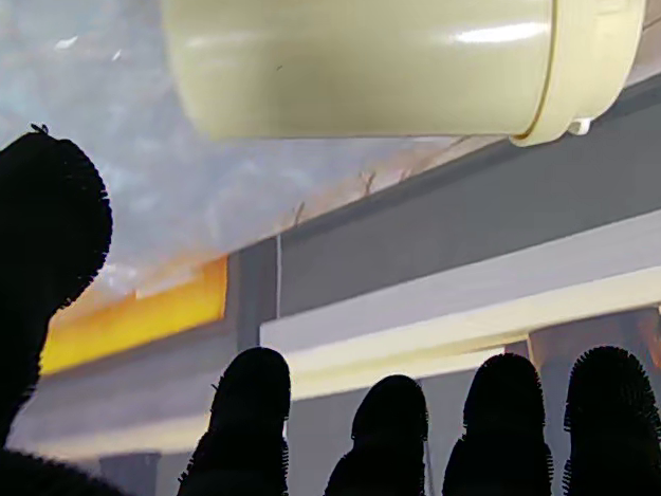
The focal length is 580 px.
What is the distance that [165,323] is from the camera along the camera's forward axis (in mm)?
632

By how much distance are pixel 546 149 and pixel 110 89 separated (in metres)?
0.27

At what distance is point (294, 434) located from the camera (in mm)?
465

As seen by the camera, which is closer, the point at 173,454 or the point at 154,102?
the point at 154,102

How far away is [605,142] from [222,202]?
0.27 m

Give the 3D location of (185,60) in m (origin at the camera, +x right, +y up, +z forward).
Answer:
(-0.044, 0.057, 0.175)

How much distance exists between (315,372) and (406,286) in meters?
0.11

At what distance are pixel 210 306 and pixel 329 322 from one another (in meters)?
0.16

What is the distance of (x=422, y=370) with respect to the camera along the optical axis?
397 millimetres

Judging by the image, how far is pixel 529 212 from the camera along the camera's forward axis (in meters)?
0.37

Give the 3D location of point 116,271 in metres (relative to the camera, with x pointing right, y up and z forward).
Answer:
(-0.212, -0.023, 0.584)

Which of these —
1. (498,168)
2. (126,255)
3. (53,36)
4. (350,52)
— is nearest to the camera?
(350,52)

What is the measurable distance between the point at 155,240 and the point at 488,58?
1.334ft

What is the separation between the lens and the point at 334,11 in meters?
0.16

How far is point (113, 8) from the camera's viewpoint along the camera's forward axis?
0.23 meters

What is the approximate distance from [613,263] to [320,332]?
0.761 feet

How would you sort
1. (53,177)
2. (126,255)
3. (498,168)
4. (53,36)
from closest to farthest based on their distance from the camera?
(53,177)
(53,36)
(498,168)
(126,255)

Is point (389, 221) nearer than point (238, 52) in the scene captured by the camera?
No

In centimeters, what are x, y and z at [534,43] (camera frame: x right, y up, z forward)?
(5.7, 5.7, 15.8)

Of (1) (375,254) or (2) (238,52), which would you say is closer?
(2) (238,52)

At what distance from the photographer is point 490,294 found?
37.7cm

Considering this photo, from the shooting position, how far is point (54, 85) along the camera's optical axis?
0.914 ft

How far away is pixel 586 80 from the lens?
0.544ft
